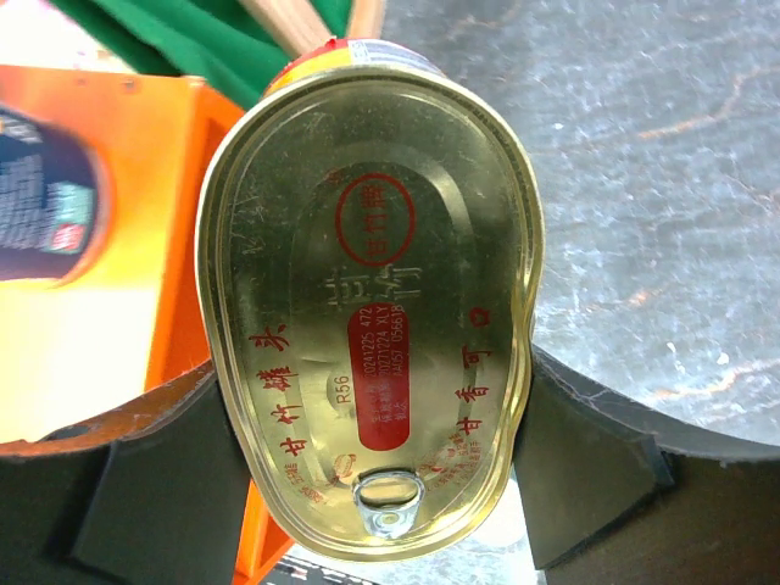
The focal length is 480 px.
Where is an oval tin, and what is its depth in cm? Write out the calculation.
Pixel: (369, 219)
Endpoints: (199, 287), (532, 314)
Apparent size = √((532 - 199)² + (314 - 287)²) = 334 px
Actual size ≈ 6.9 cm
Distance from the camera = focal length · actual size / apparent size = 480 · 6.9 / 334 = 9.9 cm
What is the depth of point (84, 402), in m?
0.233
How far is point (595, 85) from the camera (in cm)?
50.1
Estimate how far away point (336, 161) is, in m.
0.088
